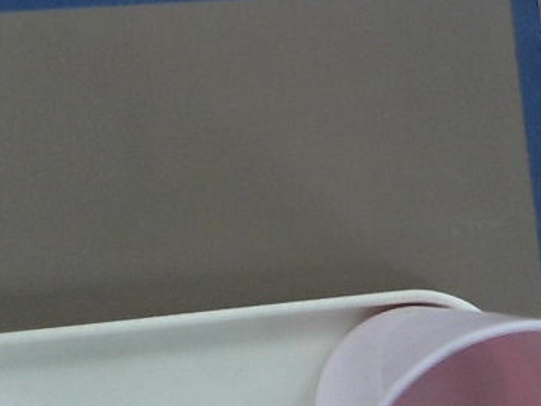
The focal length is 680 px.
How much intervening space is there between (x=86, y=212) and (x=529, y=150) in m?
0.137

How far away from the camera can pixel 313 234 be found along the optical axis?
0.207 m

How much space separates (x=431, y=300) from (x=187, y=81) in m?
0.098

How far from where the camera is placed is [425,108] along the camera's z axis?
20.9 centimetres

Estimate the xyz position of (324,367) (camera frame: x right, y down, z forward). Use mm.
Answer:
(16, 48, 204)

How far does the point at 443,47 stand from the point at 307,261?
79 millimetres

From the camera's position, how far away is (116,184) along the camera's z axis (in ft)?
0.665

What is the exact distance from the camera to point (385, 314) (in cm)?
19.8

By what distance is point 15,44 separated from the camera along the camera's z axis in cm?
20.0

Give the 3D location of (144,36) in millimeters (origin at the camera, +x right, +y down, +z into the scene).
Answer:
(-37, -49, 203)

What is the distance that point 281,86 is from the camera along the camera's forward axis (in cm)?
20.6

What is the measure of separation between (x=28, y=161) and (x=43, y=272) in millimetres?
32

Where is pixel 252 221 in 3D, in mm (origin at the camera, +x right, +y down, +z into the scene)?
(-5, 5, 206)

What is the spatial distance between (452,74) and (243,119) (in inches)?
2.64

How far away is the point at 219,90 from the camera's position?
0.671 feet

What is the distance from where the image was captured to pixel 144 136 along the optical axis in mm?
203

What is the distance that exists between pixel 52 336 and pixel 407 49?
133mm

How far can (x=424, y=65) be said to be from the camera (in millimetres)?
209
